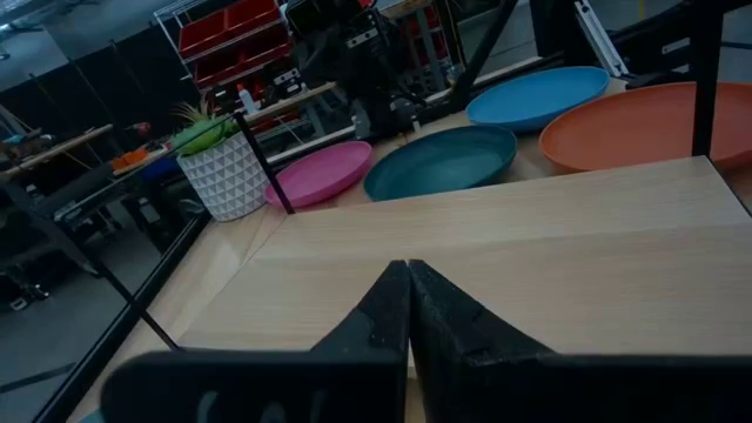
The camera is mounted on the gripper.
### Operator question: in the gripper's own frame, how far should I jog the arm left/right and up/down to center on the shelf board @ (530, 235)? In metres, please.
Right: 0.103 m; down: 0.057 m.

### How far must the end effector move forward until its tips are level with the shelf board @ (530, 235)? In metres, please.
0.167 m.

